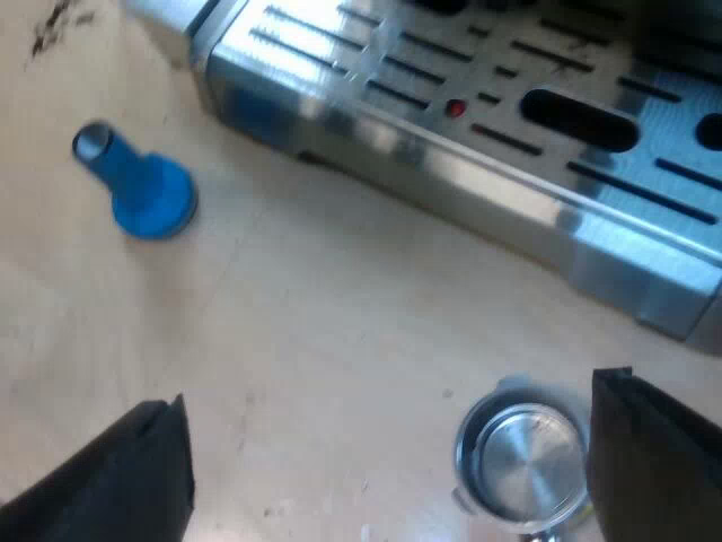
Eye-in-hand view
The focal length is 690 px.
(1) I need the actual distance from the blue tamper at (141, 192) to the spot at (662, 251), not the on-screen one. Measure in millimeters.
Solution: ~273 mm
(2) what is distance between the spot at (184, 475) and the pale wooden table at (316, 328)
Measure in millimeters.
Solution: ~266 mm
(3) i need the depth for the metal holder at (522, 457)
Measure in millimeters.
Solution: ~312 mm
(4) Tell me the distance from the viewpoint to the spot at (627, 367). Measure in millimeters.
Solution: ~328 mm
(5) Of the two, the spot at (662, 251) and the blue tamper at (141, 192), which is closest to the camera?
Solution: the spot at (662, 251)
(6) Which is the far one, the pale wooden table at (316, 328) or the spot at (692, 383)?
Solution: the pale wooden table at (316, 328)
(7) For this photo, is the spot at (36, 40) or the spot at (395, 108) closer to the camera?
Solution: the spot at (395, 108)
